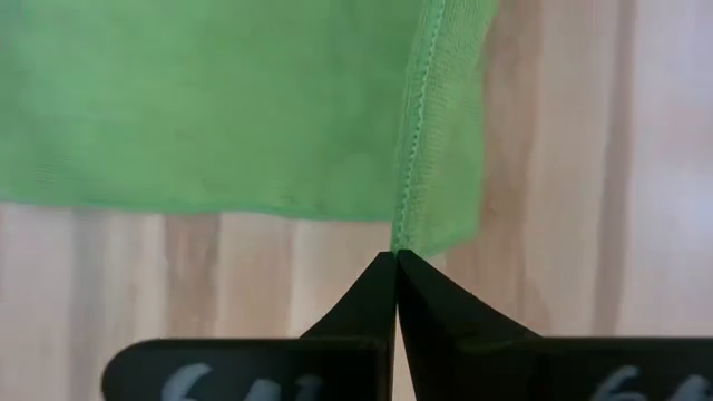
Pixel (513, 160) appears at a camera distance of 20.8cm.
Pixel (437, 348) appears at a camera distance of 6.7cm.
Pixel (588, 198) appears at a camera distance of 20.9cm.
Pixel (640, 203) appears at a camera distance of 20.9cm.
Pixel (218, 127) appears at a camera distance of 20.7cm.
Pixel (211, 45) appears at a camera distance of 20.6cm.
